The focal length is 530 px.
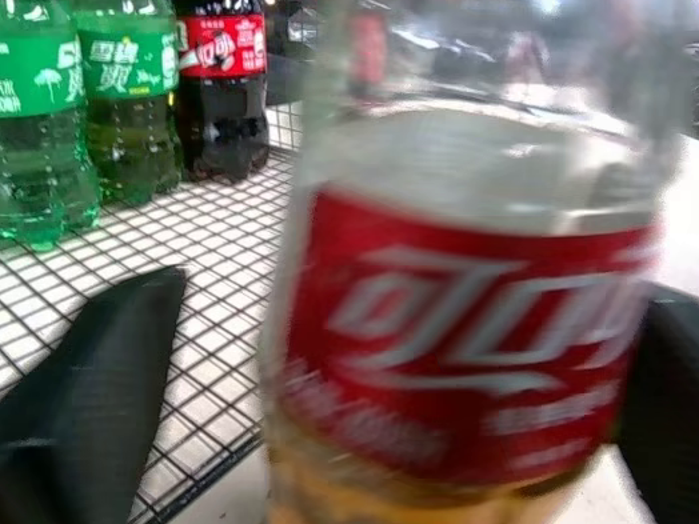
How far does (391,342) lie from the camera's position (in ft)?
0.204

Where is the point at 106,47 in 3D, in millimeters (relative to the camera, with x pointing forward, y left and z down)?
(247, 118, -104)

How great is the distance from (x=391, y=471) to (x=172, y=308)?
1.79 inches

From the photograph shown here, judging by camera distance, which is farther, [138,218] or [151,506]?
[138,218]

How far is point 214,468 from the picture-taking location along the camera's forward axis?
0.143m

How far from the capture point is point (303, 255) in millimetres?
67

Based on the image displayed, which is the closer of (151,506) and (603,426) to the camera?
(603,426)

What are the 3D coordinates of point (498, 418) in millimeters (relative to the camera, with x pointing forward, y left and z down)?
(63, -17, 18)

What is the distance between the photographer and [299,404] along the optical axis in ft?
0.233

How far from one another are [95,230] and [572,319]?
0.265 m

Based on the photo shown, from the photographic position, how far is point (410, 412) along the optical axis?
64mm

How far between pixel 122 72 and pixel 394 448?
25.3 cm

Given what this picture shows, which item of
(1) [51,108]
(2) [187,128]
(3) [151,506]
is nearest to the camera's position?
(3) [151,506]

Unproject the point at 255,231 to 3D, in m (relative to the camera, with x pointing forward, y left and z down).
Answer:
(0.276, 0.049, -0.016)

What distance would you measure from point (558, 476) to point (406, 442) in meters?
0.022

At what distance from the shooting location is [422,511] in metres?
0.068

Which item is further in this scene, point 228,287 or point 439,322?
point 228,287

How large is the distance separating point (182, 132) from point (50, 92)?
0.094 m

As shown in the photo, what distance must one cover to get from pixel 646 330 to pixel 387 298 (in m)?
0.039

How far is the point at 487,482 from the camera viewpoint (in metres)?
0.065

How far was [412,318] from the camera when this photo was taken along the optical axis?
0.198ft

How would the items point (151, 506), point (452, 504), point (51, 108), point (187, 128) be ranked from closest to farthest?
point (452, 504), point (151, 506), point (51, 108), point (187, 128)

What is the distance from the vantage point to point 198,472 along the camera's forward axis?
0.142 meters
